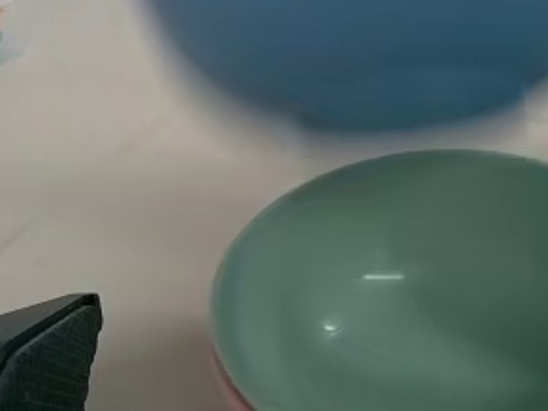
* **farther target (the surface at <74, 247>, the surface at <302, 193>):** the surface at <74, 247>
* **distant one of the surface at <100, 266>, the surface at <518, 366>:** the surface at <100, 266>
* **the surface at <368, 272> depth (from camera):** 10.6 inches
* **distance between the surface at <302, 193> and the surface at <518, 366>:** 3.7 inches
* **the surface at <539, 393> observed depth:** 9.4 inches
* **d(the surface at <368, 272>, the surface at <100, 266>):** 5.6 inches
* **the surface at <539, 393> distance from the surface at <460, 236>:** 2.3 inches
